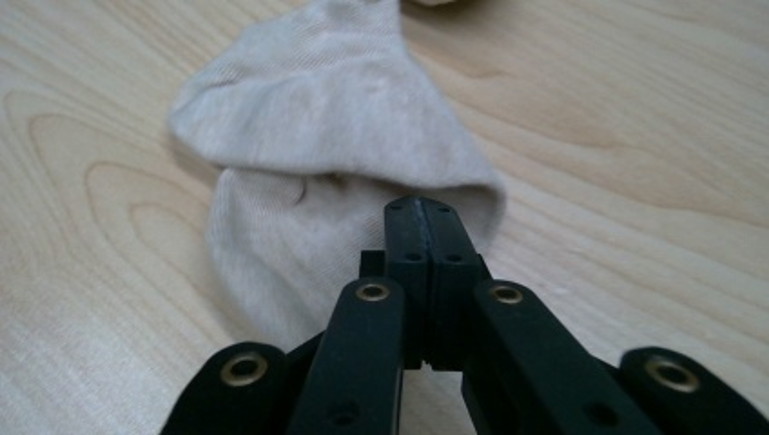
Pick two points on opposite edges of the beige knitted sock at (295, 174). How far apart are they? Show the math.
True span ≈ 7.4 cm
Edges: (211, 219), (442, 97)
Span in the image = √((442 − 211)² + (219 − 97)²) = 261 px
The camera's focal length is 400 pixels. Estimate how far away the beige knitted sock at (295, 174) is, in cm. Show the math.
Depth = focal length × true span / span in the image = 400 × 7.4 / 261 = 11.3 cm
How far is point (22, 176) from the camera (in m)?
0.117
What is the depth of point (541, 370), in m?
0.053
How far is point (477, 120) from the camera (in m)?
0.144
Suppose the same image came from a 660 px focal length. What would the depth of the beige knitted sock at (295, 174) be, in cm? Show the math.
Depth = focal length × true span / span in the image = 660 × 7.4 / 261 = 18.7 cm
